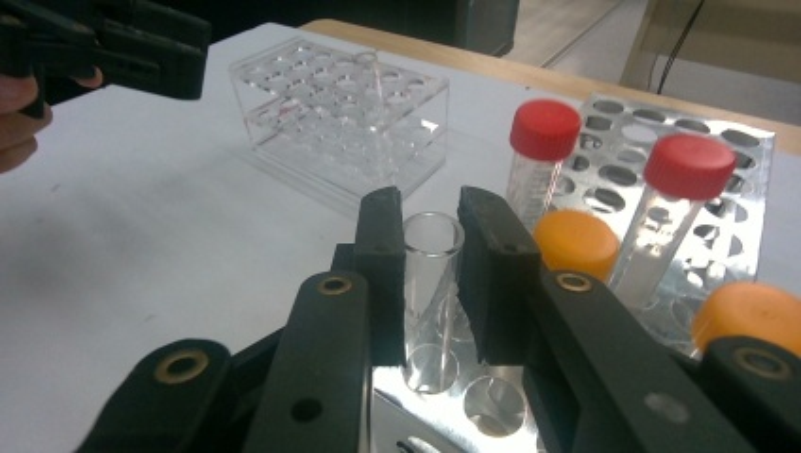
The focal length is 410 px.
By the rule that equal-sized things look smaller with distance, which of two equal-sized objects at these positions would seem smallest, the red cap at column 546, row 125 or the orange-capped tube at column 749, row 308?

the red cap

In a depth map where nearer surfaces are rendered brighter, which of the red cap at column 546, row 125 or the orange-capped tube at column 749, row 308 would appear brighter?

the orange-capped tube

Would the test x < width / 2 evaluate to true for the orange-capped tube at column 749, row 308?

no

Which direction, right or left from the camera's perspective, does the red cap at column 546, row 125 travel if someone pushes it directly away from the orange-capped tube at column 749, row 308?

left

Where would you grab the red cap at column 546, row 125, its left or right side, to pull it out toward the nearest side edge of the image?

right

